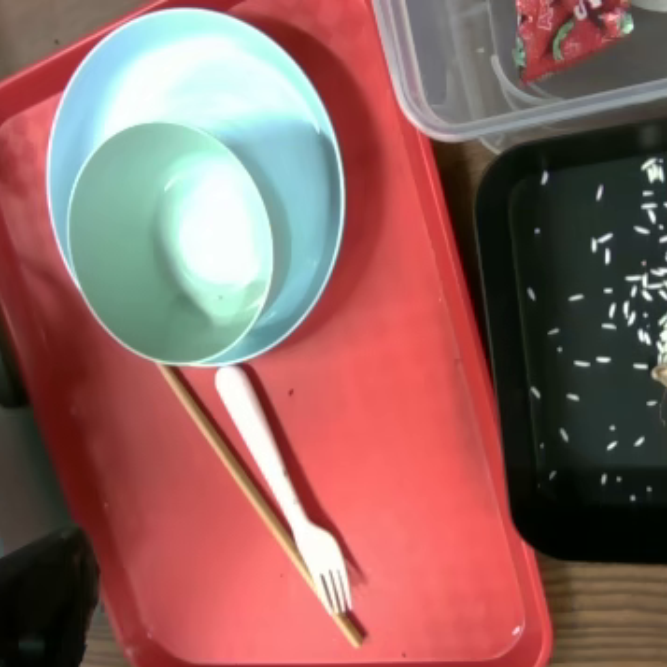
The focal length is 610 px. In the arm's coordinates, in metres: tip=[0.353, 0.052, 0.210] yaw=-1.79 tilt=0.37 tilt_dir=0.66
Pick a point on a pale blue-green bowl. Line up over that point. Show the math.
Pale blue-green bowl: at (187, 68)
Where the gripper would land: (514, 328)
Gap right in the image ≈ -0.177 m
Gap up in the image ≈ 0.131 m
Image right, in the arm's axes = (cos(yaw), sin(yaw)) = (cos(-1.79), sin(-1.79)) = (-0.217, -0.976)
Image up, in the arm's axes = (-sin(yaw), cos(yaw)) = (0.976, -0.217)
Move = gap right × image right + gap up × image up = -0.177 × (-0.217, -0.976) + 0.131 × (0.976, -0.217) = (0.166, 0.144) m
New position = tip + move = (0.353, 0.052) + (0.166, 0.144) = (0.519, 0.196) m
Length of the move = √(0.166² + 0.144²) = 0.220 m
Lined up before the move (within 0.02 m)? 0.220 ≥ 0.02, so no
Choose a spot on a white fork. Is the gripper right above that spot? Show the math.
White fork: at (320, 550)
Where the gripper would land: (514, 328)
Gap right in the image ≈ -0.107 m
Gap up in the image ≈ -0.141 m
Image right, in the arm's axes = (cos(yaw), sin(yaw)) = (cos(-1.79), sin(-1.79)) = (-0.217, -0.976)
Image up, in the arm's axes = (-sin(yaw), cos(yaw)) = (0.976, -0.217)
Move = gap right × image right + gap up × image up = -0.107 × (-0.217, -0.976) + (-0.141) × (0.976, -0.217) = (-0.114, 0.135) m
New position = tip + move = (0.353, 0.052) + (-0.114, 0.135) = (0.239, 0.187) m
Length of the move = √((-0.114)² + 0.135²) = 0.177 m
Lined up (within 0.02 m)? 0.177 ≥ 0.02, so no
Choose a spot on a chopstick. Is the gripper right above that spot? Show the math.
Chopstick: at (352, 632)
Where the gripper would land: (514, 328)
Gap right in the image ≈ -0.089 m
Gap up in the image ≈ -0.194 m
Image right, in the arm's axes = (cos(yaw), sin(yaw)) = (cos(-1.79), sin(-1.79)) = (-0.217, -0.976)
Image up, in the arm's axes = (-sin(yaw), cos(yaw)) = (0.976, -0.217)
Move = gap right × image right + gap up × image up = -0.089 × (-0.217, -0.976) + (-0.194) × (0.976, -0.217) = (-0.170, 0.129) m
New position = tip + move = (0.353, 0.052) + (-0.170, 0.129) = (0.183, 0.181) m
Length of the move = √((-0.170)² + 0.129²) = 0.213 m
Lined up (within 0.02 m)? 0.213 ≥ 0.02, so no
